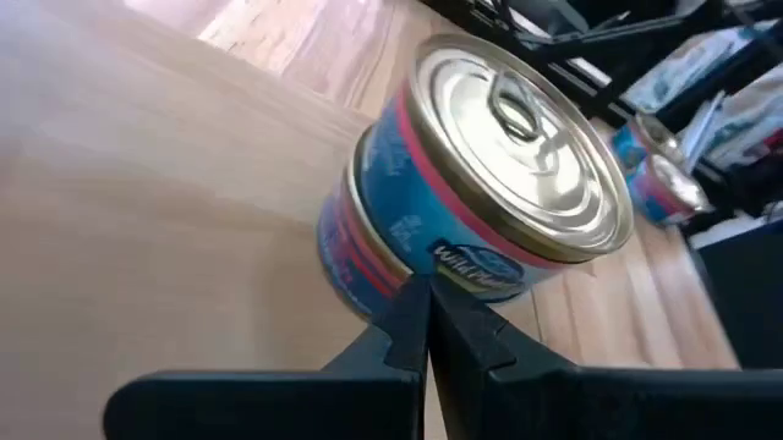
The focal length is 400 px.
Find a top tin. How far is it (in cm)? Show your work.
Location: (518, 152)
Opposite edges: (420, 48), (609, 251)
Size in pixels = sqrt((609 - 420)^2 + (251 - 48)^2) = 277 px
Actual size: about 7.9 cm
Depth = focal length * actual size / size in pixels = 400 * 7.9 / 277 = 11.4 cm
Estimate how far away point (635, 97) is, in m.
0.587
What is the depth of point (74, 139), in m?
0.135
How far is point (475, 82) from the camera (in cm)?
12.2
